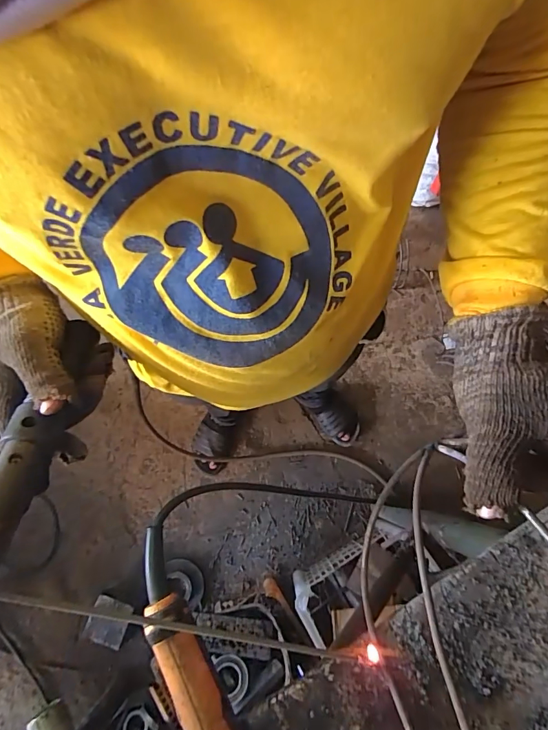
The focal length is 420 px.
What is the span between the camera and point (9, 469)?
10.68 inches

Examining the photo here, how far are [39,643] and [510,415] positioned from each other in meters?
1.334

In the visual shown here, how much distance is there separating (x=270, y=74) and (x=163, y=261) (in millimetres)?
112

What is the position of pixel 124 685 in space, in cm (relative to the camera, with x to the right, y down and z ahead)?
(-36.3, 78.0, 102.3)

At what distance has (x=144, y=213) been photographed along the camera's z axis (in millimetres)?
199

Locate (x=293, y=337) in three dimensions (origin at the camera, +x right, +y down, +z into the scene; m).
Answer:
(0.013, -0.018, 0.281)

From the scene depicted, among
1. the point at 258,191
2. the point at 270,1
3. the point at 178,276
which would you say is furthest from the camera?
the point at 178,276

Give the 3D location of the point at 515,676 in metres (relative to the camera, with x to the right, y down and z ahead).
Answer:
(0.178, 0.230, 0.311)

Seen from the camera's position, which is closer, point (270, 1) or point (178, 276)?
point (270, 1)

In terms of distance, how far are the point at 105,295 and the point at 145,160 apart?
96 mm

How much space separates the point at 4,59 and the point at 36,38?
14mm

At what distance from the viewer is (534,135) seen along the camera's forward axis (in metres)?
0.274

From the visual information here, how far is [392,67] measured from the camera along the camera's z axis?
157 millimetres

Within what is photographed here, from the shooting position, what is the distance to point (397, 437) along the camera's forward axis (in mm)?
1230

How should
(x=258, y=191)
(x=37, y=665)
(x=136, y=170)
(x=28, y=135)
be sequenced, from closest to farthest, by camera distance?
1. (x=28, y=135)
2. (x=136, y=170)
3. (x=258, y=191)
4. (x=37, y=665)

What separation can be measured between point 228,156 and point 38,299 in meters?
0.215

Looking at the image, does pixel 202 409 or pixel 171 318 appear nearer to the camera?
pixel 171 318

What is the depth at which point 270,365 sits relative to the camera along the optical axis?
0.986 ft

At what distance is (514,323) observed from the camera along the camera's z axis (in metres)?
0.280

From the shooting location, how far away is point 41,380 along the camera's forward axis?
0.969 ft

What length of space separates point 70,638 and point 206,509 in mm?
481

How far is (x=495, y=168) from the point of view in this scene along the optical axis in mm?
286
